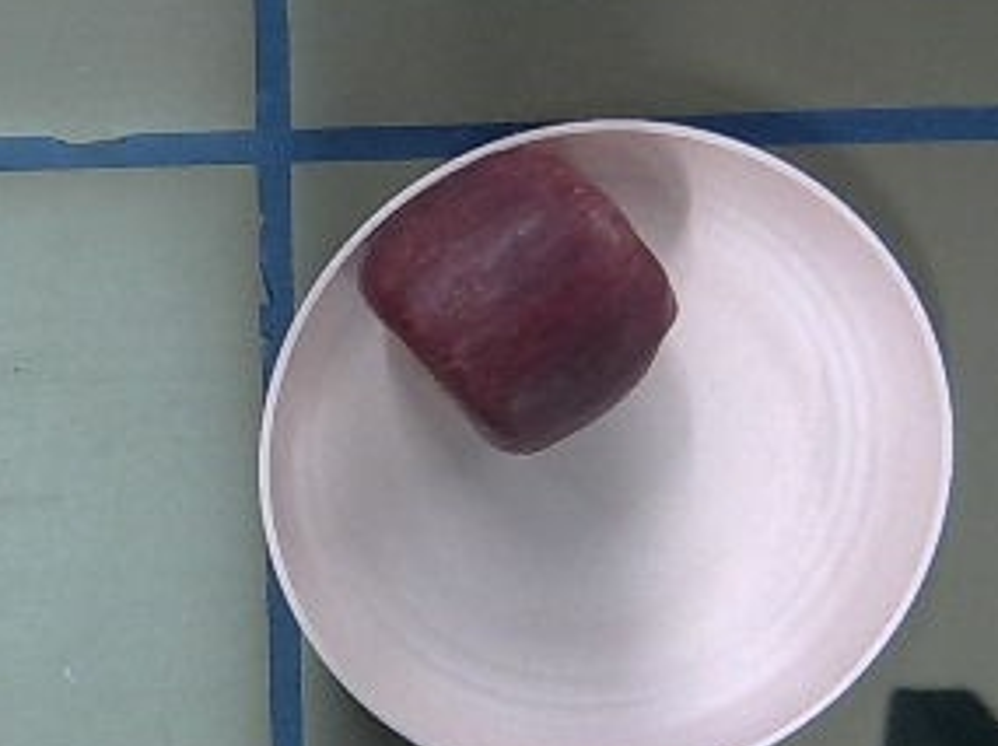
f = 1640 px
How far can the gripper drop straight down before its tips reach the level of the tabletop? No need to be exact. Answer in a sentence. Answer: The drop is 0.33 m.
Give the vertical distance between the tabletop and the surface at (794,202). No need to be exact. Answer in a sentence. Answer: It's 0.02 m up.
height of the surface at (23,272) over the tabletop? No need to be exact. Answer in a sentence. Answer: It's 0.00 m up.
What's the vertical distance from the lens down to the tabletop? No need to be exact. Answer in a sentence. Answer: It's 0.48 m up.
